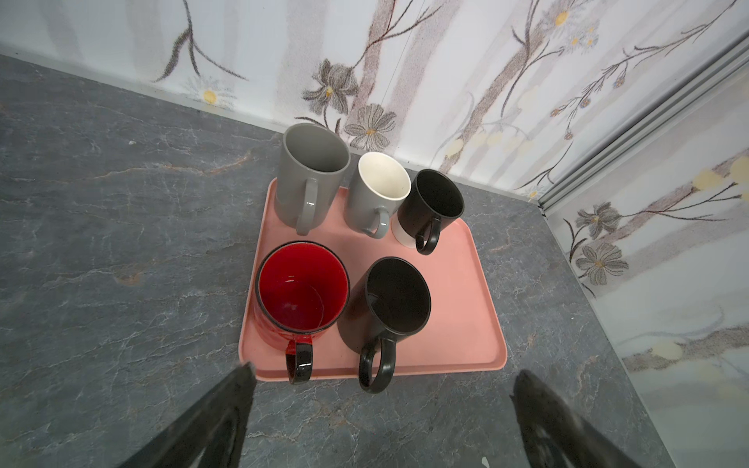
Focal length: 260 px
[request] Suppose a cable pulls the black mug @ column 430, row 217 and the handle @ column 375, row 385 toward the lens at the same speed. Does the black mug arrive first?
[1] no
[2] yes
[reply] [1]
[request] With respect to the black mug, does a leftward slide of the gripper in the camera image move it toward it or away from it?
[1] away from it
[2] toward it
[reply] [1]
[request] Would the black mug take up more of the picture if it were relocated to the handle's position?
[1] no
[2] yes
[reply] [2]
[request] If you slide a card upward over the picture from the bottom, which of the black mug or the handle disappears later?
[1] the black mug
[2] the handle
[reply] [1]
